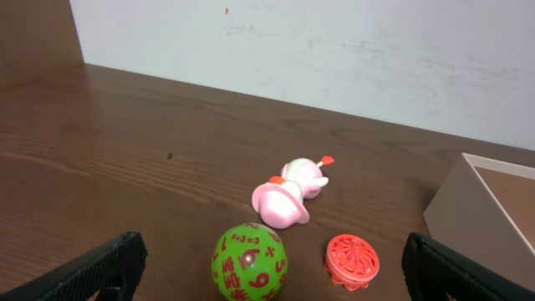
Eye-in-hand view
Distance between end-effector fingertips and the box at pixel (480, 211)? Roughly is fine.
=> 26 centimeters
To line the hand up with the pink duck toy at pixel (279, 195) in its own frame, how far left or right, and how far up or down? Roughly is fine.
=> Right by 1 centimeter; down by 10 centimeters
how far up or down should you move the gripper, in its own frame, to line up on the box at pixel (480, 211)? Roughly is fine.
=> Down by 9 centimeters
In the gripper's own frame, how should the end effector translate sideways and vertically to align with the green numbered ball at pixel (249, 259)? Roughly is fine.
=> Left by 1 centimeter and down by 9 centimeters
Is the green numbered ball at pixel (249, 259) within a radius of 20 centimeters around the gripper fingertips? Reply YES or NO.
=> YES
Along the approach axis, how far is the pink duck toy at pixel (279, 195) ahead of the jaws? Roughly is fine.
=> 17 centimeters
